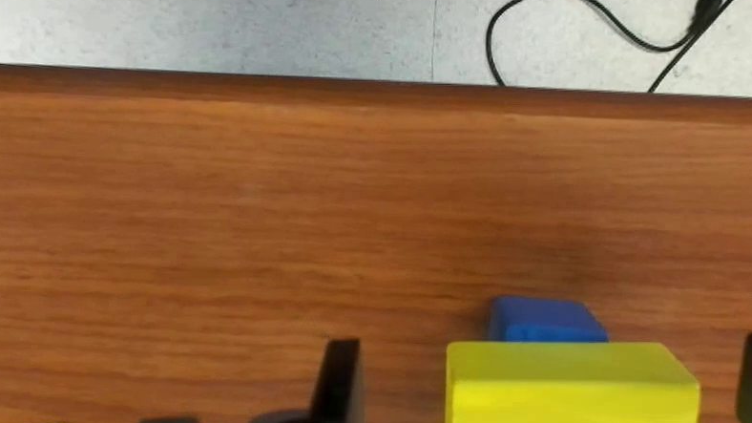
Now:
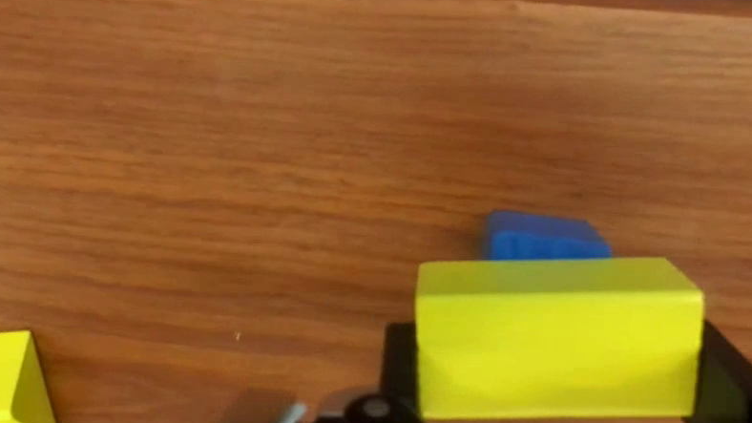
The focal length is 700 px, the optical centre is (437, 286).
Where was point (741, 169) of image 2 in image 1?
[714, 251]
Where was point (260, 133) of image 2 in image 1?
[283, 236]
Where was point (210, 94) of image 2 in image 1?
[237, 203]
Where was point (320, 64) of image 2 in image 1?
[338, 174]
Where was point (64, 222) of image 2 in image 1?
[99, 323]
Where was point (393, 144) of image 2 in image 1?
[406, 241]
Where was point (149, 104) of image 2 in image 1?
[180, 214]
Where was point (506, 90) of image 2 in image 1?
[506, 191]
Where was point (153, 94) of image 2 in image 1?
[183, 205]
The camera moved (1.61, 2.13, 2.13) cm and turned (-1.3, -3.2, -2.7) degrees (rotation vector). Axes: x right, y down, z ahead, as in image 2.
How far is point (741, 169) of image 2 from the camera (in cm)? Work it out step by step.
Same point in image 1: (714, 251)
Lens distortion: small
Without the rotation = (714, 251) rotated by (1.3, 3.2, 2.7) degrees = (762, 248)
Disparity in y = 248 - 169 = 79 px
Pixels from centre = 248 - 286 = -38 px
Depth = (focal length * move down - pixels from centre * move ahead) / disparity = (700 * 2.13 - (-38) * 2.13) / 79 = (1491 - (-80.94)) / 79 = 1571.94 / 79 = 19.9 cm
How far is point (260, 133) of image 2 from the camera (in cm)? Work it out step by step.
Same point in image 1: (283, 236)
Lens distortion: small
Without the rotation = (283, 236) rotated by (1.3, 3.2, 2.7) degrees = (326, 214)
Disparity in y = 214 - 133 = 81 px
Pixels from centre = 214 - 286 = -72 px
Depth = (focal length * move down - pixels from centre * move ahead) / disparity = (700 * 2.13 - (-72) * 2.13) / 81 = (1491 - (-153.36)) / 81 = 1644.36 / 81 = 20.3 cm
